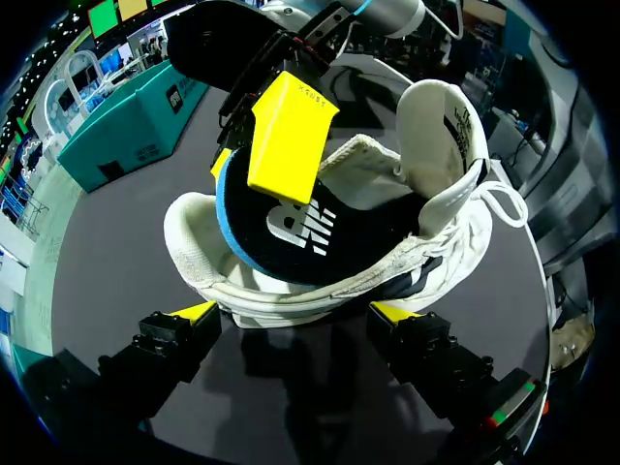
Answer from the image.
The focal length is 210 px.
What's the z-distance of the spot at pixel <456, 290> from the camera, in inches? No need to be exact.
About 7 in
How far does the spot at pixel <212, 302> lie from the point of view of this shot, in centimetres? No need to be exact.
About 10 cm
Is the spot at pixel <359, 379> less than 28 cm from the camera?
Yes
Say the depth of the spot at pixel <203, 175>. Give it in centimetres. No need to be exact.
About 26 cm
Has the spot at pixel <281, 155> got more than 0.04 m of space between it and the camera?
Yes
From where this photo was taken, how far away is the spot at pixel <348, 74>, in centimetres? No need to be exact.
About 44 cm
